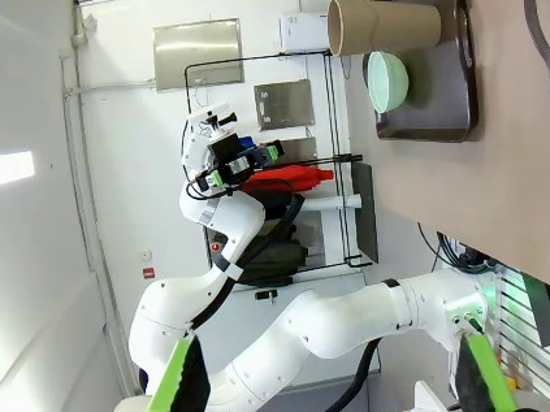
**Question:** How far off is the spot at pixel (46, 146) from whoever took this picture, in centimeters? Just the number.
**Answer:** 342.7

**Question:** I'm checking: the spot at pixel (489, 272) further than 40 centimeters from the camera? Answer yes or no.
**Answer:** yes

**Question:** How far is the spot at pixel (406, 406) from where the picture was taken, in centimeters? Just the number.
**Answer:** 376.1

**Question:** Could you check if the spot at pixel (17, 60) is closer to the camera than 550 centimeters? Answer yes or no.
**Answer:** yes

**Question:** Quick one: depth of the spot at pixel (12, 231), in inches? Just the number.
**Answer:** 110.3

